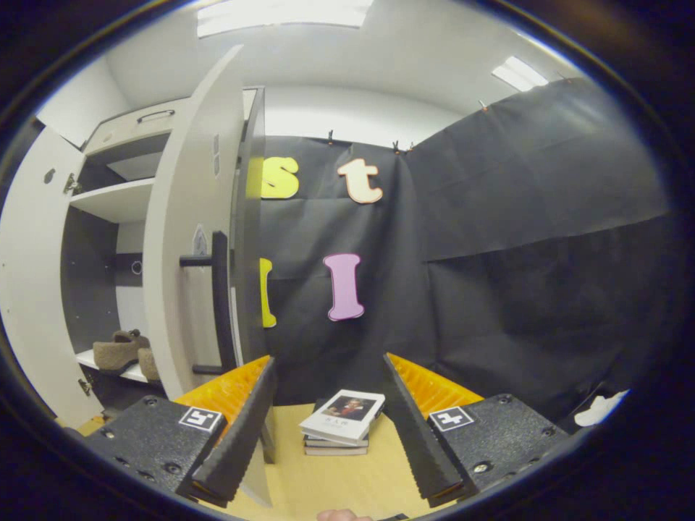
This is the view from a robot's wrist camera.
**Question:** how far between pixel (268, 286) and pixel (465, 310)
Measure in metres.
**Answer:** ~0.808 meters

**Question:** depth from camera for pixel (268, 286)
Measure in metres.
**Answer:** ~0.835 meters

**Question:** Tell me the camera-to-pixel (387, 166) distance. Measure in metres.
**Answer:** ~1.104 meters

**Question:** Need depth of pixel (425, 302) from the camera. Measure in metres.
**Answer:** ~0.995 meters

